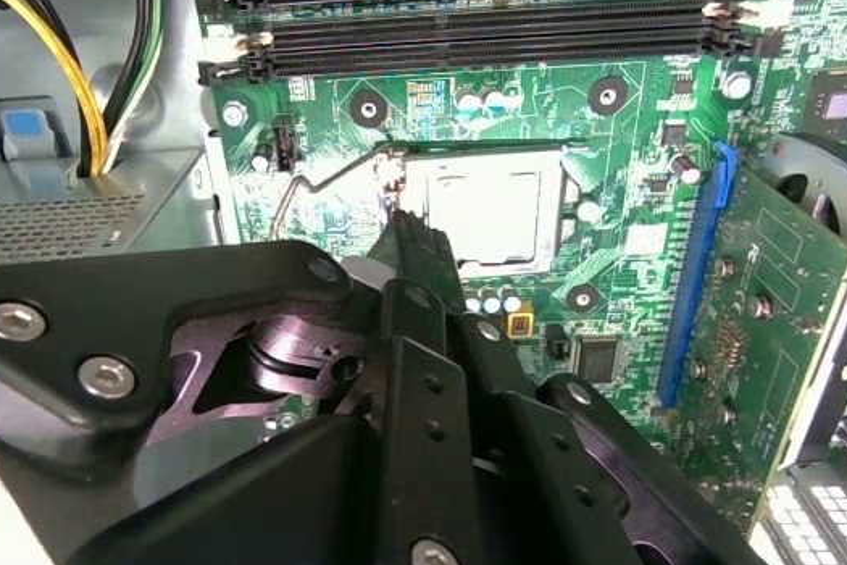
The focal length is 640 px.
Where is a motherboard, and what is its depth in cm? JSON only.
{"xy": [565, 86], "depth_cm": 20.0}
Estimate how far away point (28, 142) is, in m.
0.227
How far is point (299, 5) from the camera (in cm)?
18.8
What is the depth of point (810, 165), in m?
0.167
